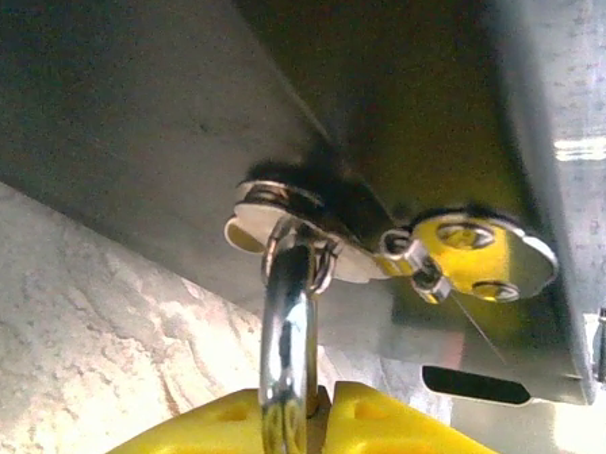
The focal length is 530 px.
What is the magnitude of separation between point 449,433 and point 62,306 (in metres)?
0.078

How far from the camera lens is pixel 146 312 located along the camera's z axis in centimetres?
12.6

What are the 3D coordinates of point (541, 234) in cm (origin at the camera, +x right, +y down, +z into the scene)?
(2.8, 0.1, 6.3)

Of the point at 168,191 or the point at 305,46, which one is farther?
the point at 168,191

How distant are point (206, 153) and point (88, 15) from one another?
23mm

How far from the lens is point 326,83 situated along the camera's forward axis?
48 millimetres

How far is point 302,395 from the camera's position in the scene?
0.061m

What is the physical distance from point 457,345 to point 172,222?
0.080m

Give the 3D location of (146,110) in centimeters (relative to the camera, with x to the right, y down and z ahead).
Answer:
(-1.8, -1.4, 6.1)

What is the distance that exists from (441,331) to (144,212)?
0.241 ft

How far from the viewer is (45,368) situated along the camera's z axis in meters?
0.105

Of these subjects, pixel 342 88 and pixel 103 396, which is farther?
pixel 103 396

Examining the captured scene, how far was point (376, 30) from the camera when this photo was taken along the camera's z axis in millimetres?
41

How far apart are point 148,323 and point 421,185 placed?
0.293 ft

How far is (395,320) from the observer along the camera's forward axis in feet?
0.412

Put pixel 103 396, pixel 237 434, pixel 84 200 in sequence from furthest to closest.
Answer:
pixel 103 396
pixel 84 200
pixel 237 434

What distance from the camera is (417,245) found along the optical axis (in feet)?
0.223

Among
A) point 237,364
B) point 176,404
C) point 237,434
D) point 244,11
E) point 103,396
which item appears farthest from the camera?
point 237,364

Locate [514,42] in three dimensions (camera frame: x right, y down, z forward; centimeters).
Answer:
(1.6, -1.4, 4.0)

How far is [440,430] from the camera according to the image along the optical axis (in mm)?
75

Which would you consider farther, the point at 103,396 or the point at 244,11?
the point at 103,396

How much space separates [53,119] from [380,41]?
0.157 ft

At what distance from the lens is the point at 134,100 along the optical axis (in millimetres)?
60
